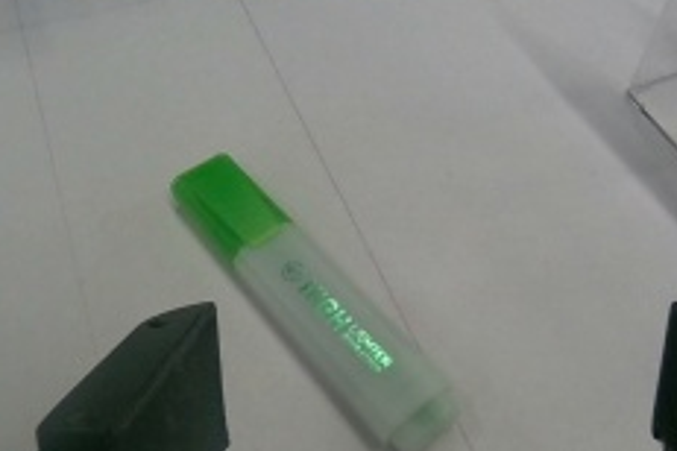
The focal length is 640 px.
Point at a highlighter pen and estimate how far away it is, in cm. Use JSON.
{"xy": [382, 376], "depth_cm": 17.5}
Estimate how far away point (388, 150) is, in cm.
23.8
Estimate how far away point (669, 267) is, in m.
0.217
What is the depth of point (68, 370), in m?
0.189
